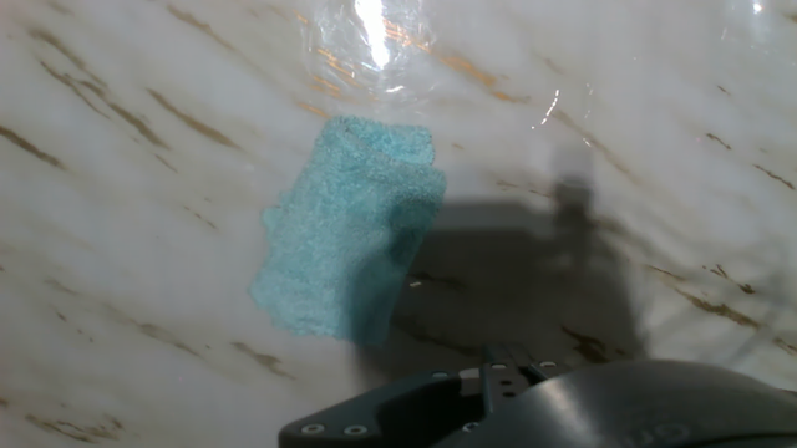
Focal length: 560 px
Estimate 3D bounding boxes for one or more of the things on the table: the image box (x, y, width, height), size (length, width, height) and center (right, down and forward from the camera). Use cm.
1. light blue towel: [250, 117, 196, 226]; [16.4, 11.0, 5.7]; [-3.8, 0.5, 39.3] cm

